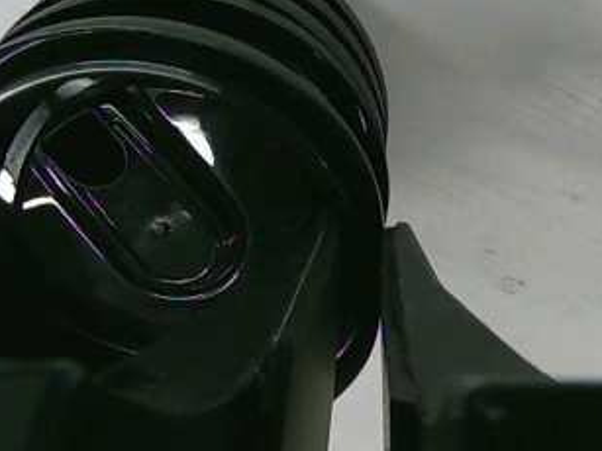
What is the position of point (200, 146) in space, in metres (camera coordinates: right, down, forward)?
(-0.019, -0.015, 0.149)

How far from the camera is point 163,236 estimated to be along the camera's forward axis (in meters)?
0.160

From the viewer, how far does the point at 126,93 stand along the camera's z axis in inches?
5.69

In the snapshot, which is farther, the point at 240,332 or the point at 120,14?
the point at 120,14

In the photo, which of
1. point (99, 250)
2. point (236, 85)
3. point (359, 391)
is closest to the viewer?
point (236, 85)

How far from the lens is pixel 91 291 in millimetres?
167

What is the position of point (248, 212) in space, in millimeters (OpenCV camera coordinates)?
(-10, -3, 154)

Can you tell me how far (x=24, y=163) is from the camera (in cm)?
15.4

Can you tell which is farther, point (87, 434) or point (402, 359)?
point (402, 359)

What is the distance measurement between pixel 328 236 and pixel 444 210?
0.301 feet

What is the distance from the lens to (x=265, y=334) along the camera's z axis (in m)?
0.090

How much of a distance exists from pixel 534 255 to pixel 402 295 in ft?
0.417

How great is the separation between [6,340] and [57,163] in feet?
0.121

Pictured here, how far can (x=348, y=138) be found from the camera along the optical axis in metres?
0.139

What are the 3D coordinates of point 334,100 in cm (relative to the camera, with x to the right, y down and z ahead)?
(0.7, -2.5, 15.1)

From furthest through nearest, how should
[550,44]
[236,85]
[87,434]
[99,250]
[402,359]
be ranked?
[550,44] > [99,250] > [236,85] > [402,359] > [87,434]

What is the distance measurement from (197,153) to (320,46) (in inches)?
1.29

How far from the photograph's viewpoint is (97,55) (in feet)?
0.437

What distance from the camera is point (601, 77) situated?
0.184m

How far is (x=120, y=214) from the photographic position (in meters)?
0.159

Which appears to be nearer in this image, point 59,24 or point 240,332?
point 240,332

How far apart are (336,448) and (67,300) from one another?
141 mm
